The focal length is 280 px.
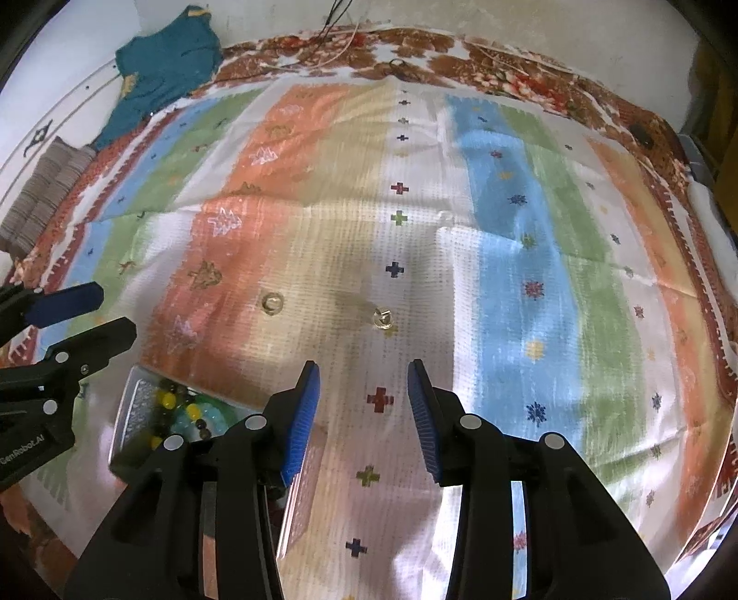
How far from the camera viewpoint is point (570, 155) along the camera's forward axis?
1.230 ft

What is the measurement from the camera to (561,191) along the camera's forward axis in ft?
1.060

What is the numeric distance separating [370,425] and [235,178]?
34.2cm

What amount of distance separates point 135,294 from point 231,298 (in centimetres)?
13.4

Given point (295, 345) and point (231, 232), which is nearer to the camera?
point (295, 345)

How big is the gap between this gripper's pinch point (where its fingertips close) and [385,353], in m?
0.094

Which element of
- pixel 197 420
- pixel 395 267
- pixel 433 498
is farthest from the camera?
pixel 395 267

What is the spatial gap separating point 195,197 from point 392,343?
12.39 inches

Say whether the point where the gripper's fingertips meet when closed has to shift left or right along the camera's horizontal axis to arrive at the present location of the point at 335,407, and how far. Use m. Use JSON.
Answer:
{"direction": "left", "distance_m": 0.026}

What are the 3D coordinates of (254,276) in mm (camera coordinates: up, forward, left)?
(25, 261, 111)

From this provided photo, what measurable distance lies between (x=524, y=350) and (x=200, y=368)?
292mm

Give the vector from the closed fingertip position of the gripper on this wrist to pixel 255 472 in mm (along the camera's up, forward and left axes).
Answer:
(-8, -69, 30)

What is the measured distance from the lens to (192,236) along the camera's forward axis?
0.280 metres

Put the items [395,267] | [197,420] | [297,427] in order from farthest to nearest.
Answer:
[395,267] > [197,420] > [297,427]

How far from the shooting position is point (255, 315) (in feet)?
0.791

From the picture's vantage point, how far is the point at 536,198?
0.966 feet

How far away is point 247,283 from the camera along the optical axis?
0.258 m

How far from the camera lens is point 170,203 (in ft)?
0.999

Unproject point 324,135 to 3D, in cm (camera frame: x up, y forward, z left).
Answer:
(24.2, 36.0, 6.3)

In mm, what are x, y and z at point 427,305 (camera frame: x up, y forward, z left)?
(-3, 238, -50)

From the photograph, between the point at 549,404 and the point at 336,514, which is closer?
the point at 336,514

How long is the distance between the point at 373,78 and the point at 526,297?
1.810 feet

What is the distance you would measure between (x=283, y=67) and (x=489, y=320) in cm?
76.3

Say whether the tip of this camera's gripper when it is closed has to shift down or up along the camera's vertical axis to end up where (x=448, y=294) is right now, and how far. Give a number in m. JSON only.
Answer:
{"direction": "up", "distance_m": 0.043}

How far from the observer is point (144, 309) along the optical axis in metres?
0.233

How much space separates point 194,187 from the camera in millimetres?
320

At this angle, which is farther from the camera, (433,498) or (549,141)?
(549,141)
